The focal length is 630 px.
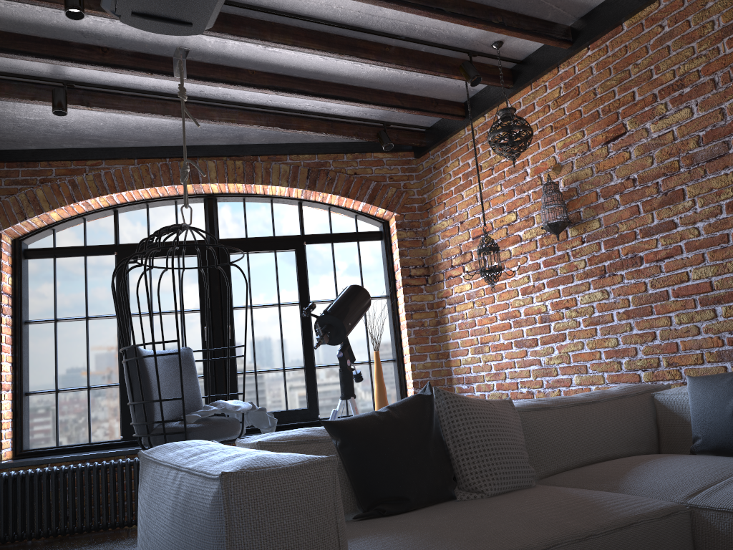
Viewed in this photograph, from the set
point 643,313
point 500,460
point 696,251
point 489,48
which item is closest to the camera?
point 500,460

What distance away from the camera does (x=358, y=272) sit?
142 feet

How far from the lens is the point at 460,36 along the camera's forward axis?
3.69 m

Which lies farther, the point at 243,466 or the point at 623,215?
the point at 623,215

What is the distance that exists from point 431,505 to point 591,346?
1.97 metres

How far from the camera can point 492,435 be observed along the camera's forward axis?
215 centimetres

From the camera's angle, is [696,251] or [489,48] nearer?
[696,251]

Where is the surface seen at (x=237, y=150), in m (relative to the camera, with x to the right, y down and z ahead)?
(-1.00, -1.00, 4.92)

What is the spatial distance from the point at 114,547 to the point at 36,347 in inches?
1533

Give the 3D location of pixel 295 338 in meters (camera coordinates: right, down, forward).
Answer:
(-4.71, 3.96, 42.40)

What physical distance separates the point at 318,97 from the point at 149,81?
40.6 inches

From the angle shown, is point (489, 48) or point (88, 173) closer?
point (489, 48)

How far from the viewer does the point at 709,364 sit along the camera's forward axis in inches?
118

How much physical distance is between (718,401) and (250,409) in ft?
7.19

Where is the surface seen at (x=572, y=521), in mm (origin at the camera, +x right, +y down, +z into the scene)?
(559, 659, 1726)

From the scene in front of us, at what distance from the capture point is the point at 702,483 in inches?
78.5

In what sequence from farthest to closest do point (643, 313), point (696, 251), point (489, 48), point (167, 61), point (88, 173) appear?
point (88, 173) → point (489, 48) → point (167, 61) → point (643, 313) → point (696, 251)

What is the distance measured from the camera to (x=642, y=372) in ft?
10.9

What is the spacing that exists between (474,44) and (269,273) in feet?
131

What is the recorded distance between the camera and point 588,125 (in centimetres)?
364

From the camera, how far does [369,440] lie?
6.61 ft

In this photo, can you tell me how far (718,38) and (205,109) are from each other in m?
2.97

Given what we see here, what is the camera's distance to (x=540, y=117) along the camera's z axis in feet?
13.0
